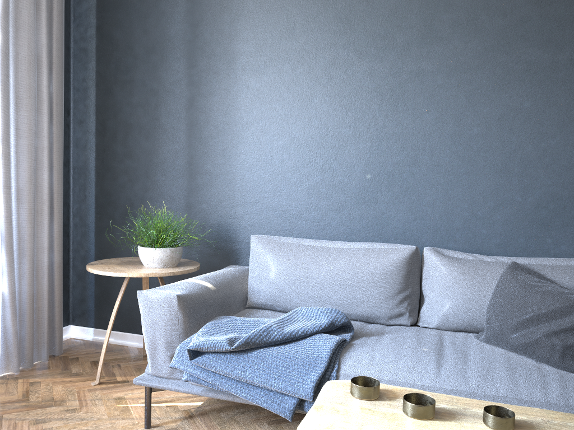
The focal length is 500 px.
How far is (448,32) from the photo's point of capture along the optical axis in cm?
253

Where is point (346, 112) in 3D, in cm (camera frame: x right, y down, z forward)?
(33, -60, 271)

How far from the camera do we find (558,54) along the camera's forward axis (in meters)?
2.38

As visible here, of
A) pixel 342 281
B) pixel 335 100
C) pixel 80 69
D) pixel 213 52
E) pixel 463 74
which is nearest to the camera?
pixel 342 281

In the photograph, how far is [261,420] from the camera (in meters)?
2.23

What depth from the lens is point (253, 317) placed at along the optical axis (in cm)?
238

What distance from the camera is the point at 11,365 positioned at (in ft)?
8.78

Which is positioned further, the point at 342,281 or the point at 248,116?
the point at 248,116

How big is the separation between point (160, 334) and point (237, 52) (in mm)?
1682

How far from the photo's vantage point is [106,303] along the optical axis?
3257 mm

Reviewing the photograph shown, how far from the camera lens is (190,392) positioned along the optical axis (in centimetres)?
201

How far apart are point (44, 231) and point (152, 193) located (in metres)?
0.65

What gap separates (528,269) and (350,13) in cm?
159

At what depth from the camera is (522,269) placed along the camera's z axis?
214cm

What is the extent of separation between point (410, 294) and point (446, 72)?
3.77 feet

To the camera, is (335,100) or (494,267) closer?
(494,267)

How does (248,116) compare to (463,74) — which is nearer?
(463,74)

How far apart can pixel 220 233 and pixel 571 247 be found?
1.87 metres

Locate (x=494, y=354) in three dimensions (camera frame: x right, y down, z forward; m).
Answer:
(0.81, 0.51, 1.94)

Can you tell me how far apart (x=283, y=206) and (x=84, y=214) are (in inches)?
54.3

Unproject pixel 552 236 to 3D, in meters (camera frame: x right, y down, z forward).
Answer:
(1.30, 0.07, 2.44)

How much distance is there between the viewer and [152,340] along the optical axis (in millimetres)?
2098

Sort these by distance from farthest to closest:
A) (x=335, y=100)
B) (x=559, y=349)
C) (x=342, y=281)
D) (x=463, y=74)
(x=335, y=100), (x=463, y=74), (x=342, y=281), (x=559, y=349)
